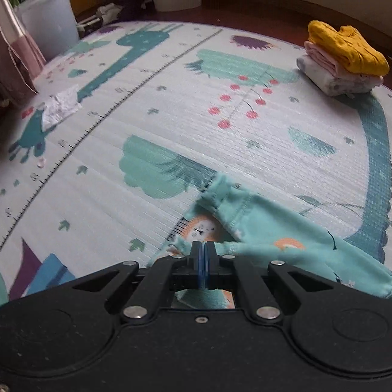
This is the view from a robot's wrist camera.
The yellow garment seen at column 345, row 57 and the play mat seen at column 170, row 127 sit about 43.4 centimetres from each other.
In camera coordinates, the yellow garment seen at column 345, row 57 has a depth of 35.2 centimetres.
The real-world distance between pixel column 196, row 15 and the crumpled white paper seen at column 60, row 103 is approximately 75.6 centimetres.
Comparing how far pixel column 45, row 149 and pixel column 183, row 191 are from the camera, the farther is pixel column 45, row 149.
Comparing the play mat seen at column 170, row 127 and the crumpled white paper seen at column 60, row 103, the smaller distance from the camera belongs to the play mat.
